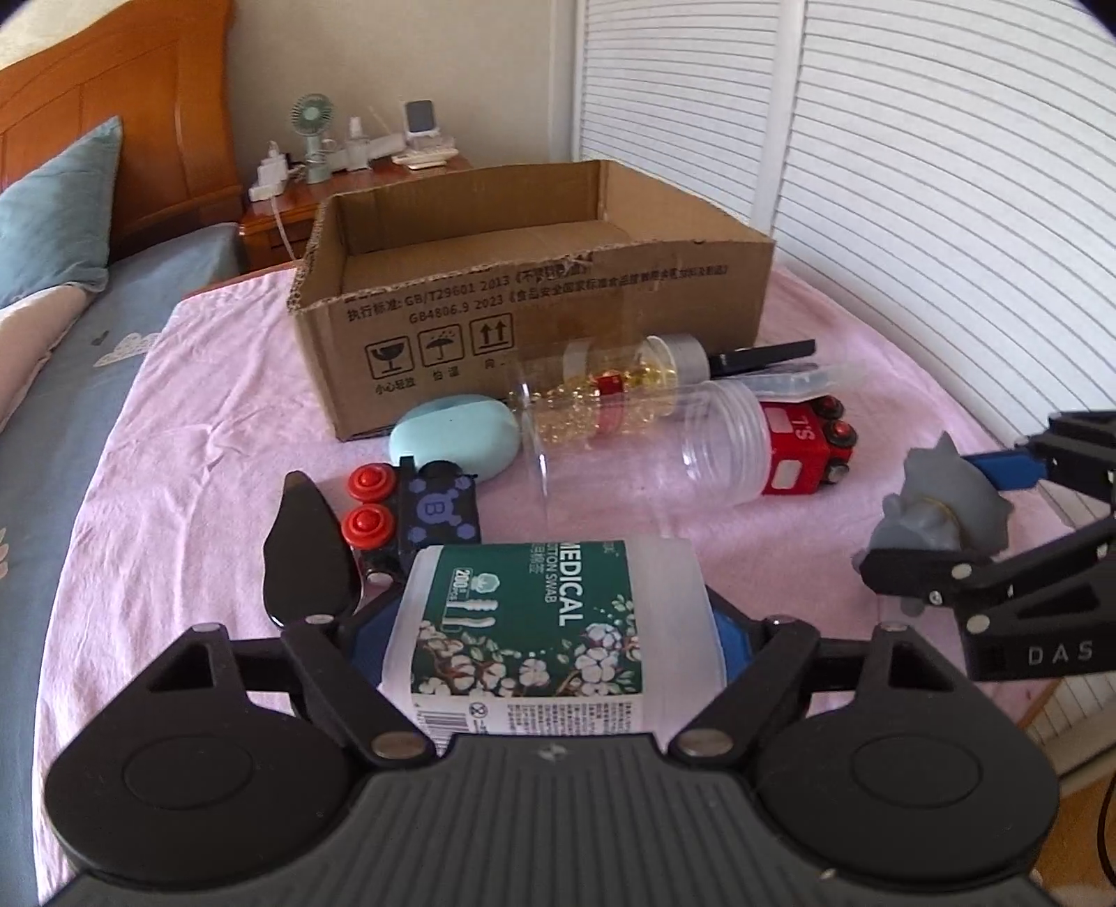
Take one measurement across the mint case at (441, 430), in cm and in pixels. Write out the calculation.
True size ≈ 5.6 cm
Edges: (397, 423), (521, 444)
Size in pixels = √((521 - 397)² + (444 - 423)²) = 126 px
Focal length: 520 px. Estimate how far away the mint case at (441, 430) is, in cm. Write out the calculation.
Depth = focal length × true size / size in pixels = 520 × 5.6 / 126 = 23.1 cm
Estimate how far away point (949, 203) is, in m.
0.36
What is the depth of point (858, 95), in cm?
40.0
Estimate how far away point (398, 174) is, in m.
0.89
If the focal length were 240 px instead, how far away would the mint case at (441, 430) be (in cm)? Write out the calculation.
Depth = focal length × true size / size in pixels = 240 × 5.6 / 126 = 10.7 cm
